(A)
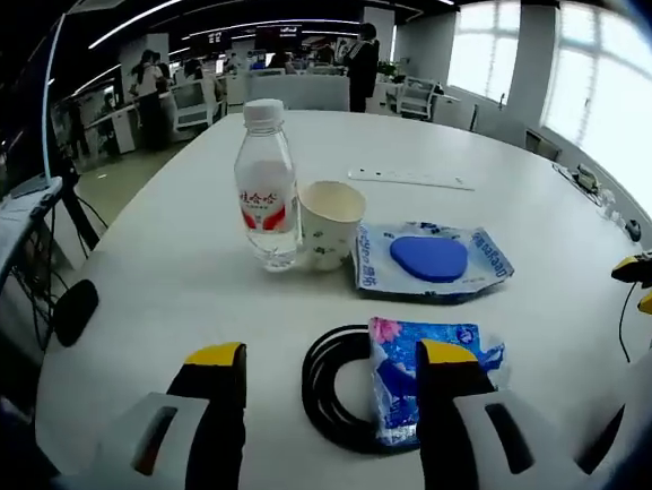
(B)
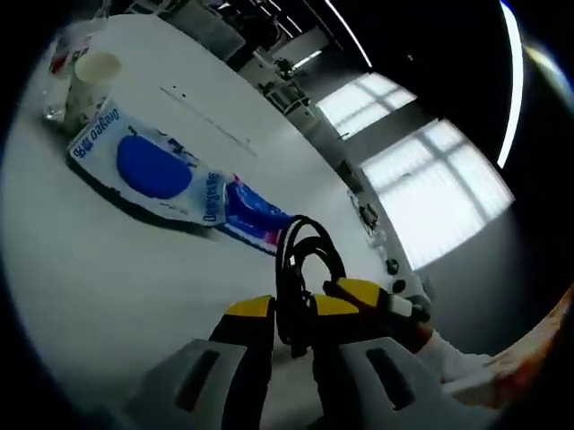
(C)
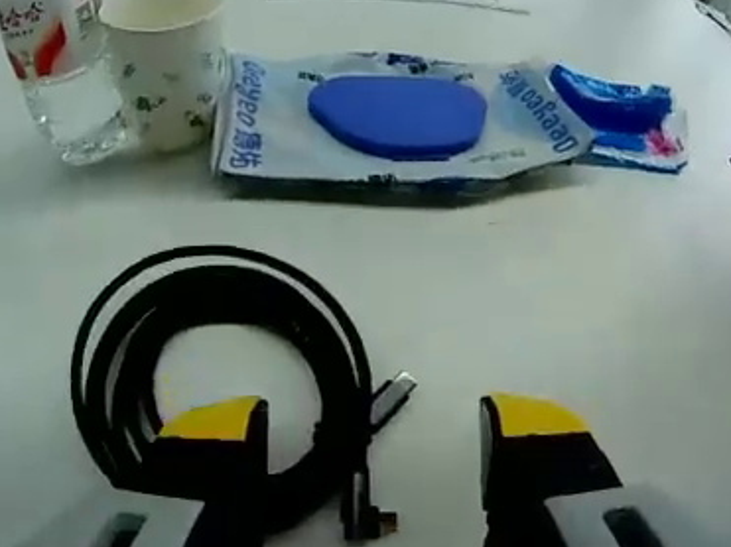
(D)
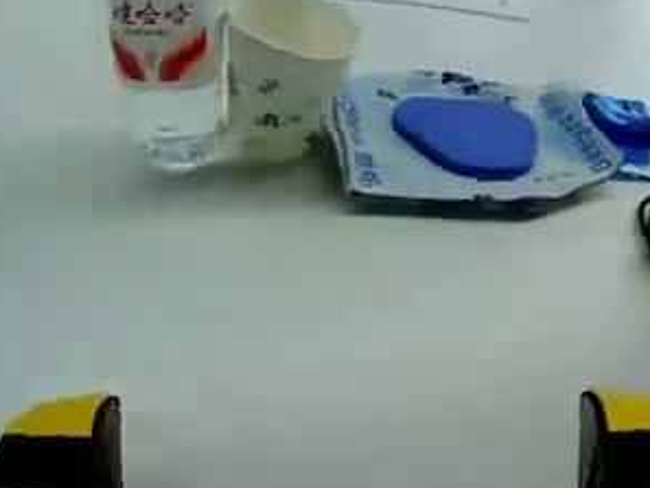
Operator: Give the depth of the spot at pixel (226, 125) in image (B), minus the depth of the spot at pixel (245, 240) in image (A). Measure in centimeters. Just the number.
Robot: 8.6
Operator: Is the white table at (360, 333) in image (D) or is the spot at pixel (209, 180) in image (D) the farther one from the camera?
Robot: spot at pixel (209, 180) in image (D)
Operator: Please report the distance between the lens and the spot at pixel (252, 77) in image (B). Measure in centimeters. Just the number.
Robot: 239.1
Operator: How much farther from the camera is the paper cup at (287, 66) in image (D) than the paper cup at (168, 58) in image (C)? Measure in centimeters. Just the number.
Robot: 4.4
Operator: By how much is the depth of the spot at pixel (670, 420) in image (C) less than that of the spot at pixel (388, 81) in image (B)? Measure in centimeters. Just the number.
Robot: 276.3
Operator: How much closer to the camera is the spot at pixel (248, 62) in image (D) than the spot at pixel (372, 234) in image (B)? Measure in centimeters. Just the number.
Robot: 121.2
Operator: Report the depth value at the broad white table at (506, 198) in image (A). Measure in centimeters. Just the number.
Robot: 43.4
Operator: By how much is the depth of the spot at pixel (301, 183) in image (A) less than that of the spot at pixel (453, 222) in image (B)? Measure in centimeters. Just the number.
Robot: 122.3
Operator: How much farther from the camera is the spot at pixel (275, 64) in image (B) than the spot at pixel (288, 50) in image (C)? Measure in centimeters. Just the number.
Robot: 238.5
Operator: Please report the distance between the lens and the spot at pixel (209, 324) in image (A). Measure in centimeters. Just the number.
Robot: 20.8
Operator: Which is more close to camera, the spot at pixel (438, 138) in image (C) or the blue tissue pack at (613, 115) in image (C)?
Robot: spot at pixel (438, 138) in image (C)
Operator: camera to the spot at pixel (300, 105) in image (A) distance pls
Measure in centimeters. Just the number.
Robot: 91.7
